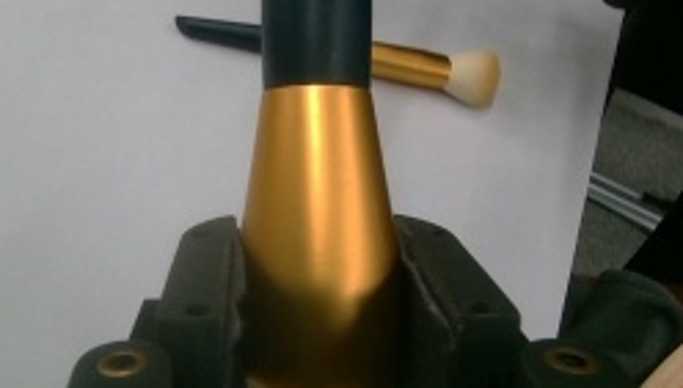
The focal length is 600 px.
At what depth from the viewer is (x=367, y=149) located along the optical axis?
0.082m

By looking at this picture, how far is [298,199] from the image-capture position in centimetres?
7.9

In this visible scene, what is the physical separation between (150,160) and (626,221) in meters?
1.350

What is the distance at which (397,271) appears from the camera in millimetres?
84

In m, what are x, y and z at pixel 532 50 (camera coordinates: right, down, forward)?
(0.116, -0.088, 0.396)

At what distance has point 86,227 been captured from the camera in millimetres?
223

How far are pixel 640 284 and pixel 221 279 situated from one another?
0.314m

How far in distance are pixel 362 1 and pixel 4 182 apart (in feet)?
0.642

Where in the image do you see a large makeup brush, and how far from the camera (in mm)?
(315, 174), 79 mm

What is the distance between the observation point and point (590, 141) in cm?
35.7

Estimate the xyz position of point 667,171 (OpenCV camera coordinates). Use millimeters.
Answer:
(778, -49, 1569)

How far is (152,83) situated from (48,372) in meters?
0.147

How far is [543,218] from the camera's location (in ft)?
1.008

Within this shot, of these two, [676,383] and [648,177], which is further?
[648,177]

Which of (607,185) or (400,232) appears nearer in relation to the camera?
(400,232)

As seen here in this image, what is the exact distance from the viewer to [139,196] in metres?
0.239

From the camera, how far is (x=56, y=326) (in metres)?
0.196
